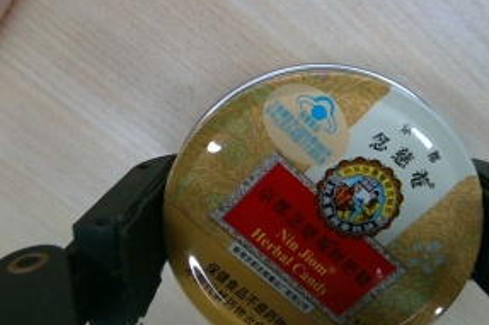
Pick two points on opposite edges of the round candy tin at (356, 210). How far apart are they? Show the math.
Real span ≈ 6.2 cm
Opposite edges: (164, 210), (481, 210)
Span in pixels = 481 - 164 = 317 px
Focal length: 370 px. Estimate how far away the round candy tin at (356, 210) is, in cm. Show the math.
Depth = focal length · real span / span in pixels = 370 · 6.2 / 317 = 7.2 cm
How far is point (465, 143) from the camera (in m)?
0.100
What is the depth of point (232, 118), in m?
0.067
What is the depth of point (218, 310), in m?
0.076
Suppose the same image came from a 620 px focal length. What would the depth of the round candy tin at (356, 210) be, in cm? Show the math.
Depth = focal length · real span / span in pixels = 620 · 6.2 / 317 = 12.1 cm
